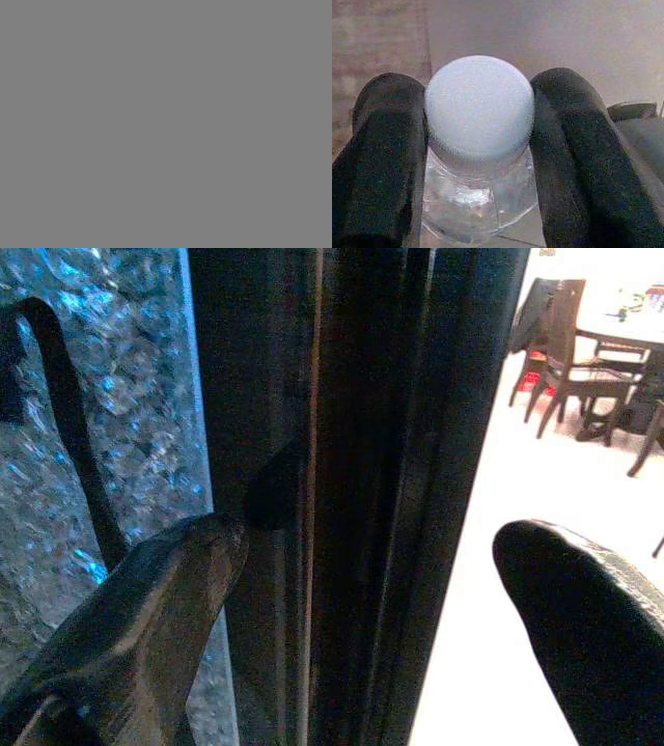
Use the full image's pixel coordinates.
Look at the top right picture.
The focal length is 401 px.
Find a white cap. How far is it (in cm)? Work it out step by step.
Position in the image: (479, 110)
Edge pixels: (479, 56), (479, 172)
Size in the image = 172 - 56 = 116 px
Actual size: about 2.8 cm
Depth = focal length * actual size / size in the image = 401 * 2.8 / 116 = 9.7 cm
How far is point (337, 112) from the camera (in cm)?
67.4
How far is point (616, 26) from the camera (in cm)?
59.8
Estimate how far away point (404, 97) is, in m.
0.084
